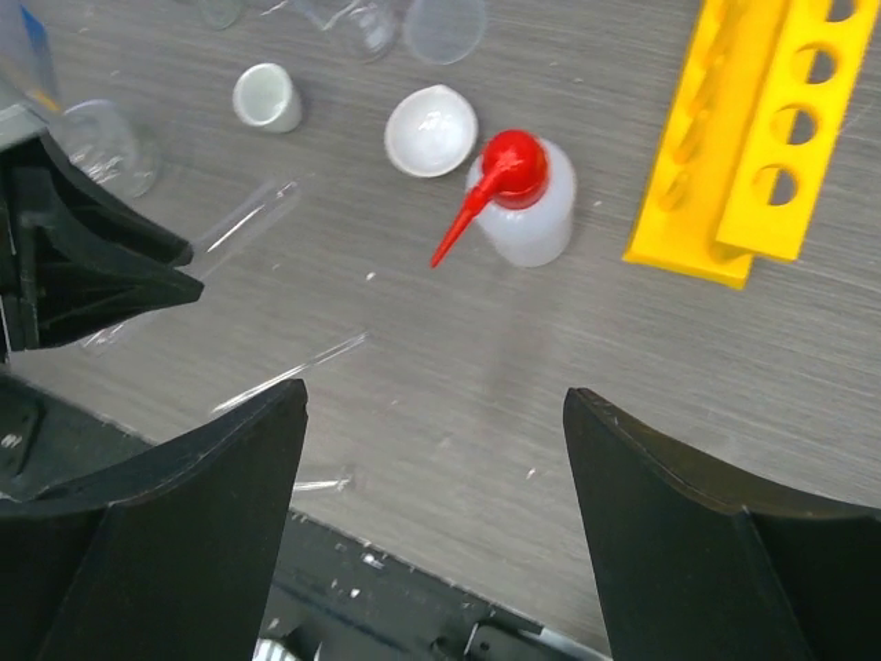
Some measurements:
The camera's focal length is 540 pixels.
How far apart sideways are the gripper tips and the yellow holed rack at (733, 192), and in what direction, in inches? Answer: right by 5.9 inches
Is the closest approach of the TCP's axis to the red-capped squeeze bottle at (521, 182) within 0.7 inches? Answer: no
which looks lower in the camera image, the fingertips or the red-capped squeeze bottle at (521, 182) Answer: the fingertips
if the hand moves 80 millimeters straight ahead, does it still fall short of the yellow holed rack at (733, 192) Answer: yes
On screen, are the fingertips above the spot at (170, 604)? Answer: yes
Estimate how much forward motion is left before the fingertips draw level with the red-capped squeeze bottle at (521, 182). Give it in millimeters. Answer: roughly 129 millimeters
